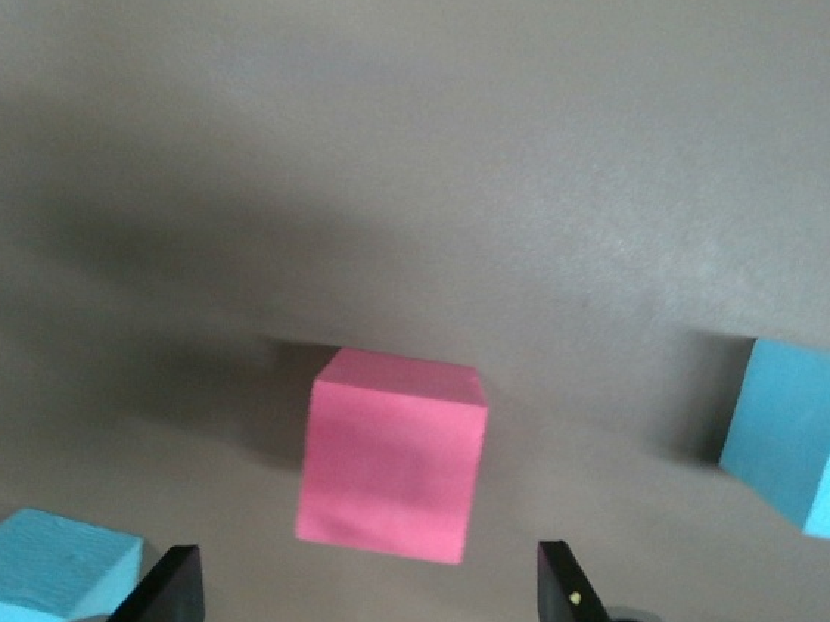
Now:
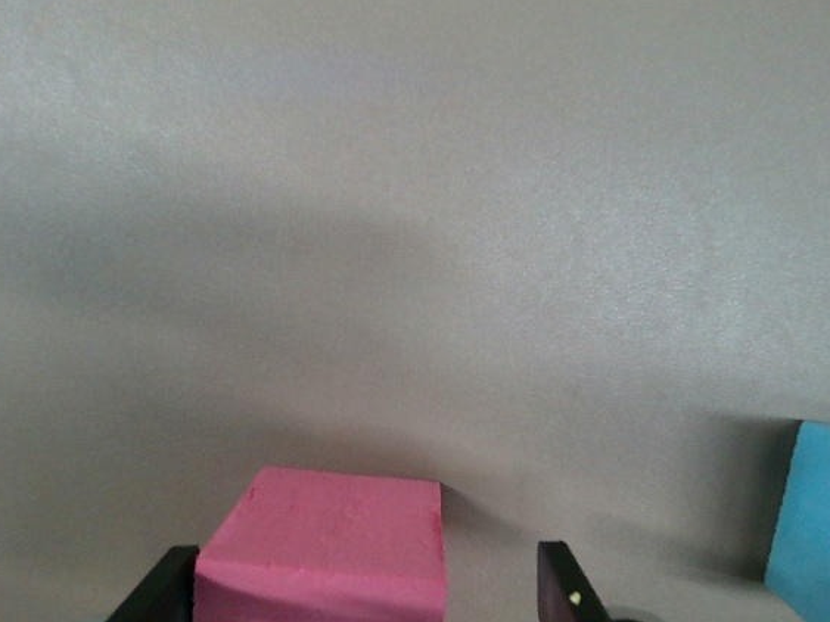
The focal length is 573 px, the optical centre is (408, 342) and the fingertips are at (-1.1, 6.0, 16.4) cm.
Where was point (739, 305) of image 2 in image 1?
[714, 245]
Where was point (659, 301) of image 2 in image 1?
[653, 238]
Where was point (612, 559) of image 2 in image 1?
[601, 439]
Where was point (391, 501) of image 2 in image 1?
[439, 372]
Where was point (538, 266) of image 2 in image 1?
[561, 206]
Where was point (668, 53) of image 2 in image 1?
[673, 48]
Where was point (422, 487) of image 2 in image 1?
[463, 368]
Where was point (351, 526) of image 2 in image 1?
[418, 381]
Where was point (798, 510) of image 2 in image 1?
[750, 408]
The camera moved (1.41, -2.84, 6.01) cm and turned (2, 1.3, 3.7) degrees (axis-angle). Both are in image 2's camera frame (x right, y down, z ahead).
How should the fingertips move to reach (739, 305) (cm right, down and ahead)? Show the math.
In image 1: (714, 245)
Lens distortion: small
Without the rotation = (714, 245) rotated by (-2, -1.3, -3.7) degrees = (690, 248)
Parallax in y = 248 − 305 = -57 px
Pixels from centre = 248 − 342 = -94 px
Depth = (focal length × move down − pixels from centre × move ahead) / parallax = (573 × (-2.84) − (-94) × 6.01) / (-57) = (-1627.32 − (-564.94)) / (-57) = -1062.38 / (-57) = 18.6 cm
Right of the camera ≈ 10.9 cm
Down from the camera ≈ -1.2 cm
Offset = (right, down, depth) − fingertips = (10.9, -1.2, 18.6) − (-1.1, 6.0, 16.4) = (12.0, -7.2, 2.2) cm
Between the fingers? no
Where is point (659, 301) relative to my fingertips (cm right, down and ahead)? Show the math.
In image 1: (653, 238)
Lens distortion: small
Without the rotation = (653, 238) rotated by (-2, -1.3, -3.7) degrees = (630, 244)
Parallax in y = 244 − 301 = -57 px
Pixels from centre = 244 − 342 = -98 px
Depth = (focal length × move down − pixels from centre × move ahead) / parallax = (573 × (-2.84) − (-98) × 6.01) / (-57) = (-1627.32 − (-588.98)) / (-57) = -1038.34 / (-57) = 18.2 cm
Right of the camera = (x − centre x) × depth / focal length = (659 − 408) × 18.2 / 573 = 8.0 cm
Down from the camera = (y − centre y) × depth / focal length = (301 − 342) × 18.2 / 573 = -1.3 cm
Offset = (right, down, depth) − fingertips = (8.0, -1.3, 18.2) − (-1.1, 6.0, 16.4) = (9.1, -7.3, 1.8) cm
Between the fingers? no
